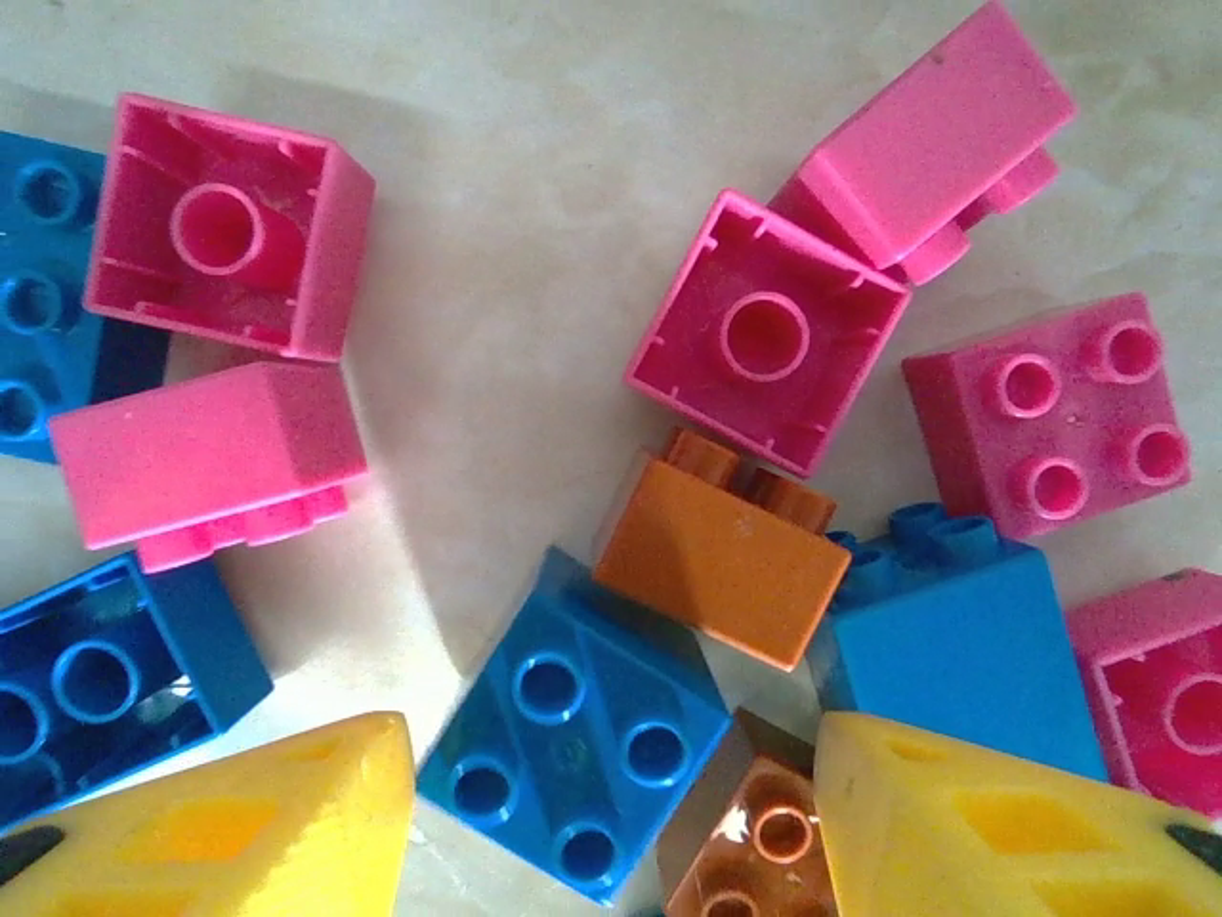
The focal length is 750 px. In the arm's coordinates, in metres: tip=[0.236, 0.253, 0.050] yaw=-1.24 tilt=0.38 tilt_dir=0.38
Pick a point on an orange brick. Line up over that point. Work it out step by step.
Orange brick: pixel (753, 853)
Going straight down, the gripper lands at: (616, 739)
Offset right in the picture ≈ 0.022 m
Offset up in the picture ≈ -0.030 m
Picture right, in the arm's axes = (cos(yaw), sin(yaw)) = (cos(-1.24), sin(-1.24)) = (0.325, -0.946)
Picture up, in the arm's axes = (-sin(yaw), cos(yaw)) = (0.946, 0.325)
Move = offset right × picture right + offset up × picture up = 0.022 × (0.325, -0.946) + (-0.030) × (0.946, 0.325) = (-0.021, -0.031) m
Target = tip + move = (0.236, 0.253) + (-0.021, -0.031) = (0.215, 0.222) m
Distance to move = √((-0.021)² + (-0.031)²) = 0.037 m
Lined up before the move (within 0.02 m)? 0.037 ≥ 0.02, so no
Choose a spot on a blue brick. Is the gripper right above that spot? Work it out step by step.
Blue brick: pixel (573, 746)
Going straight down, the gripper lands at: (616, 739)
Offset right in the picture ≈ -0.006 m
Offset up in the picture ≈ -0.001 m
Picture right, in the arm's axes = (cos(yaw), sin(yaw)) = (cos(-1.24), sin(-1.24)) = (0.325, -0.946)
Picture up, in the arm's axes = (-sin(yaw), cos(yaw)) = (0.946, 0.325)
Move = offset right × picture right + offset up × picture up = -0.006 × (0.325, -0.946) + (-0.001) × (0.946, 0.325) = (-0.003, 0.005) m
Target = tip + move = (0.236, 0.253) + (-0.003, 0.005) = (0.233, 0.258) m
Distance to move = √((-0.003)² + 0.005²) = 0.006 m
Lined up (within 0.02 m)? 0.006 < 0.02, so yes
